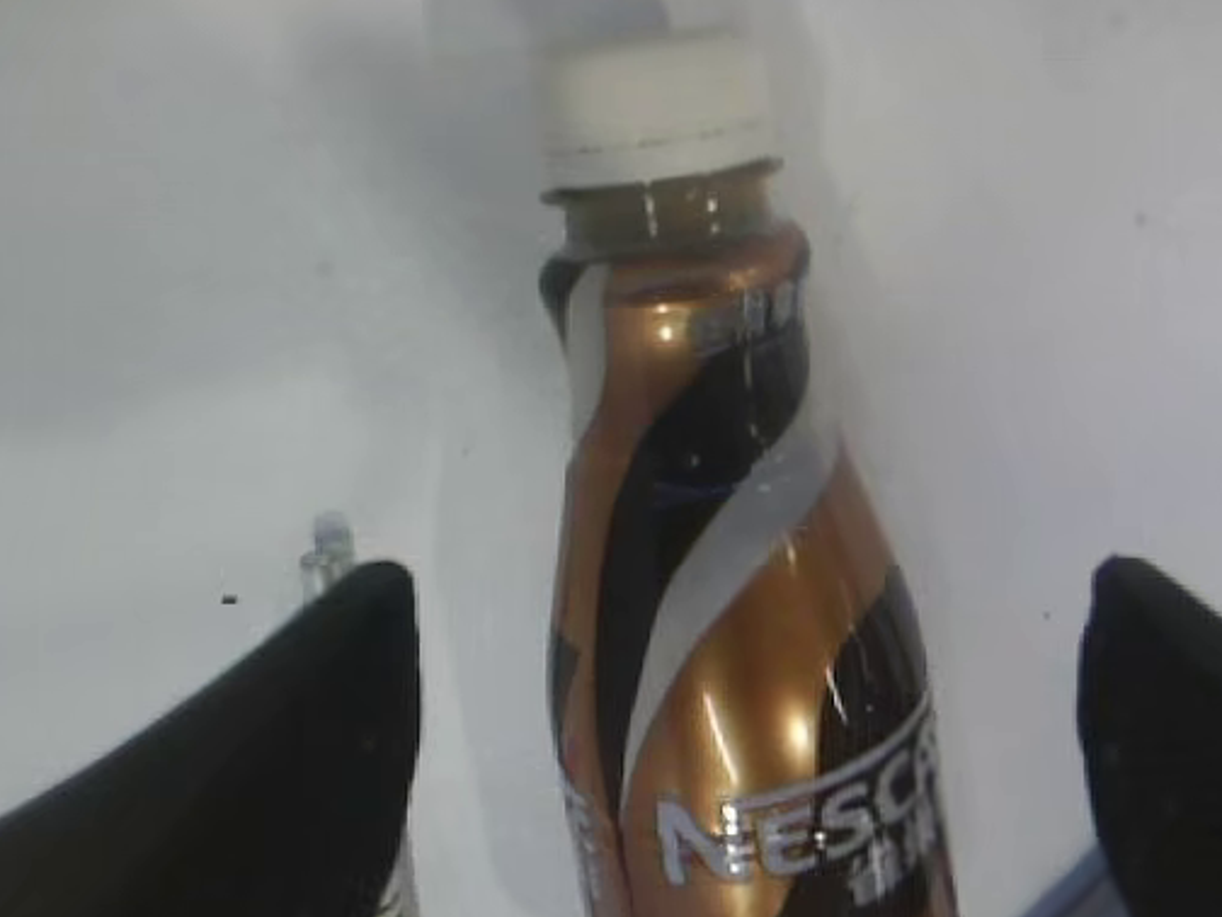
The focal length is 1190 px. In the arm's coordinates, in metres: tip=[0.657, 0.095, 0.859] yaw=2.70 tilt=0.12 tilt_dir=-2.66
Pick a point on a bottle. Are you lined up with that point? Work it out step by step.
Bottle: at (743, 716)
Where the gripper would land: (732, 514)
Error right in the image ≈ 0.001 m
Error up in the image ≈ -0.025 m
Image right, in the arm's axes = (cos(yaw), sin(yaw)) = (cos(2.70), sin(2.70)) = (-0.904, 0.427)
Image up, in the arm's axes = (-sin(yaw), cos(yaw)) = (-0.427, -0.904)
Move = error right · image right + error up · image up = 0.001 · (-0.904, 0.427) + (-0.025) · (-0.427, -0.904) = (0.010, 0.023) m
New position = tip + move = (0.657, 0.095) + (0.010, 0.023) = (0.667, 0.118) m
Length of the move = √(0.010² + 0.023²) = 0.025 m
Lined up (within 0.02 m)? 0.025 ≥ 0.02, so no
